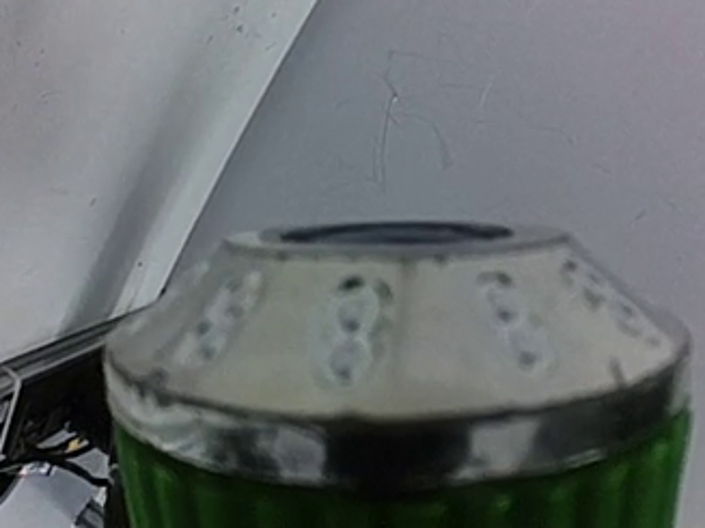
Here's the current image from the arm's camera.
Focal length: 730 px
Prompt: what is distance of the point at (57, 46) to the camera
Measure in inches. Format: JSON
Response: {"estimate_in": 14}

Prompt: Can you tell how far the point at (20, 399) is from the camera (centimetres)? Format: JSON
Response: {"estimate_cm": 51}

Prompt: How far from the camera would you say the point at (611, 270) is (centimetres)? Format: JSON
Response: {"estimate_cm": 69}

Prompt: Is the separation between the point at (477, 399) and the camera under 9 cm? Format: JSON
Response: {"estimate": true}

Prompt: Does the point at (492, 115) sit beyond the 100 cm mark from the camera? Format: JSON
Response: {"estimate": false}

